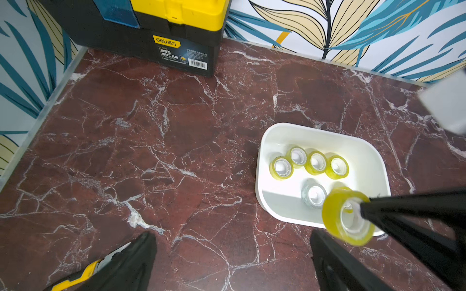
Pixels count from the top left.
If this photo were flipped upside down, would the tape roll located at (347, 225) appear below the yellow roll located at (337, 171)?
no
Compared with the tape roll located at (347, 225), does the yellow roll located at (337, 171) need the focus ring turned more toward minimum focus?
no
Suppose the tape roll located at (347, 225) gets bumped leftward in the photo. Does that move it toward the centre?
yes
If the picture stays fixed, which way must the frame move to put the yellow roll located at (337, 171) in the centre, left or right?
right
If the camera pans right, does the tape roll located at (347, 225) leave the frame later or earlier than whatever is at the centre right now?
later
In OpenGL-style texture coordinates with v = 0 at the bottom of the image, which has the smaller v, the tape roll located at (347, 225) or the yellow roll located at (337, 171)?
the tape roll
